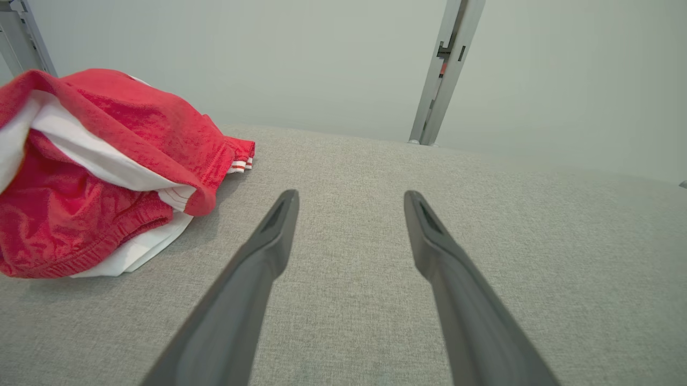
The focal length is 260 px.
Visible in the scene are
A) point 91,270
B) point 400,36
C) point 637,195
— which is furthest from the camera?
point 400,36

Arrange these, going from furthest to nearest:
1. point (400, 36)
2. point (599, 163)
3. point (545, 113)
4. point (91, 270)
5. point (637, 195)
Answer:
point (599, 163) → point (545, 113) → point (400, 36) → point (637, 195) → point (91, 270)

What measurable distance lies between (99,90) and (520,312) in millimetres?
369

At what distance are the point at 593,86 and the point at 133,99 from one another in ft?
3.100

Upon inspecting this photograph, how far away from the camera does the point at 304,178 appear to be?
32.2 cm

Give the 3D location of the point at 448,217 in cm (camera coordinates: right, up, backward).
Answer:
(11.7, -3.7, -29.0)

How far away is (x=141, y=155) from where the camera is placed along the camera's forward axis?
0.175 m

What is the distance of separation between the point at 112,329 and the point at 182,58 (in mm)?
662

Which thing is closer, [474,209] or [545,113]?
[474,209]

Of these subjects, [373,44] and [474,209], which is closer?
[474,209]

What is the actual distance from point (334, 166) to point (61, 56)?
82.8cm

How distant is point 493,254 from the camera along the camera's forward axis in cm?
25.7

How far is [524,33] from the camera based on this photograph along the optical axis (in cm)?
59.0

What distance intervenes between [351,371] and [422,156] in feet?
1.038

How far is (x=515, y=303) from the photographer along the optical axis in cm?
21.9

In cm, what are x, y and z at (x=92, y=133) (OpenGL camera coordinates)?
(-16.3, 3.3, -16.2)

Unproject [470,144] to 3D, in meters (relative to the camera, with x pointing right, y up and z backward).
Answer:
(0.367, 0.116, -0.754)

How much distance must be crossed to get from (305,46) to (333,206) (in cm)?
48.9

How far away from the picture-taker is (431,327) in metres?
0.197

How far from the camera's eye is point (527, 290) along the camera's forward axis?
22.9 cm

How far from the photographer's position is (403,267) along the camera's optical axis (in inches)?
9.25

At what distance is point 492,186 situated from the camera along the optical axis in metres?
0.354
